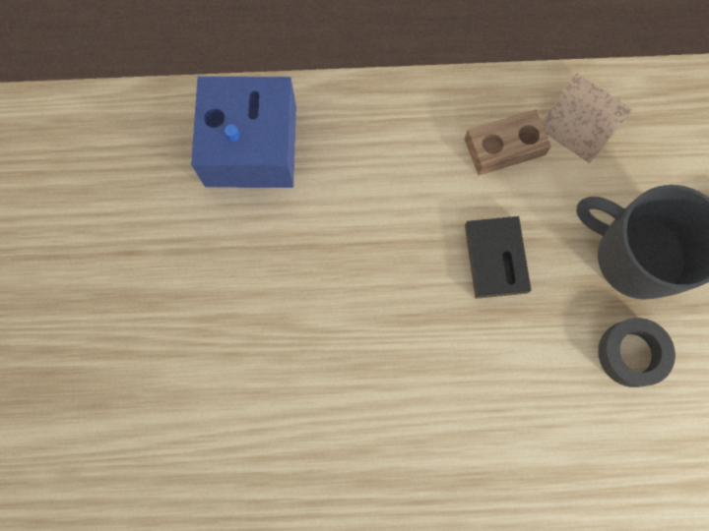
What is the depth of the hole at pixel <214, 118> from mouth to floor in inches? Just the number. 0.6
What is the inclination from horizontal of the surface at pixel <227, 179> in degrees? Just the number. 90
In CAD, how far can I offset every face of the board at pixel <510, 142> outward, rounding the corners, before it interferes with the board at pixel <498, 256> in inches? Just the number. 1.7
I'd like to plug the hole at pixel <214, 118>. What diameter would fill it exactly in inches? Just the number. 0.6
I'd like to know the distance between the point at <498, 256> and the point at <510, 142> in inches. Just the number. 3.8
